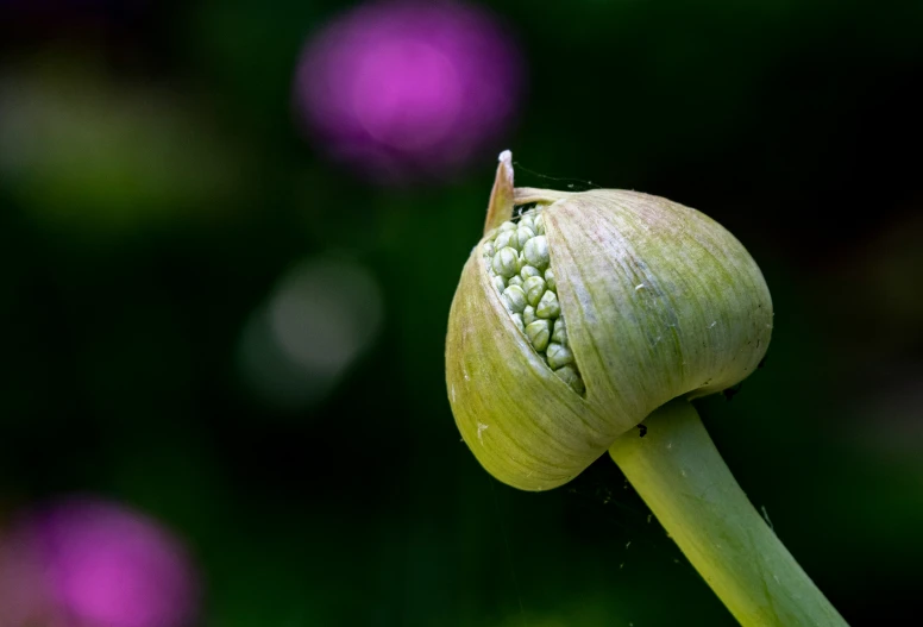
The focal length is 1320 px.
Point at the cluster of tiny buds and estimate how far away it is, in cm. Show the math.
Location: (532, 290)
Endpoints: (508, 221), (577, 393)
Apparent size = sqrt((577 - 508)**2 + (393 - 221)**2) = 185 px
Real size ~ 2.4 cm
Distance from the camera = focal length * real size / apparent size = 1320 * 2.4 / 185 = 17.1 cm
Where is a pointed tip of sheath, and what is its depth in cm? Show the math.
Location: (501, 194)
Endpoints: (495, 227), (508, 150)
Apparent size = sqrt((508 - 495)**2 + (227 - 150)**2) = 78 px
Real size ~ 1.1 cm
Distance from the camera = focal length * real size / apparent size = 1320 * 1.1 / 78 = 18.6 cm
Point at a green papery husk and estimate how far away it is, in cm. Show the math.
Location: (617, 332)
Endpoints: (460, 430), (739, 242)
Apparent size = sqrt((739 - 460)**2 + (430 - 242)**2) = 336 px
Real size ~ 4.2 cm
Distance from the camera = focal length * real size / apparent size = 1320 * 4.2 / 336 = 16.5 cm
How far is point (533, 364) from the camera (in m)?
0.165
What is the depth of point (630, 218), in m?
0.166
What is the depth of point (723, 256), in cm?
16.4
